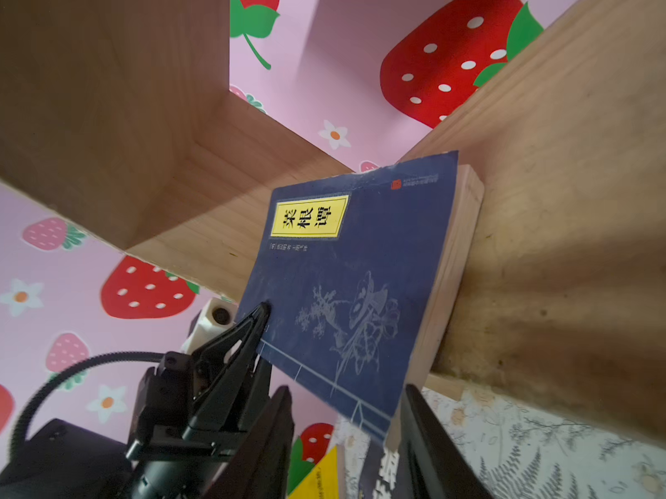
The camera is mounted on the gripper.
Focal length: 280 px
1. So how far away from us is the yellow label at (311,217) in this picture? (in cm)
22 centimeters
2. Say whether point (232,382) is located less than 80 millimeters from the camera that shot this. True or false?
False
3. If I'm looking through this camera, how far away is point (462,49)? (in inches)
12 inches
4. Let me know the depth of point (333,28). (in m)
0.34 meters
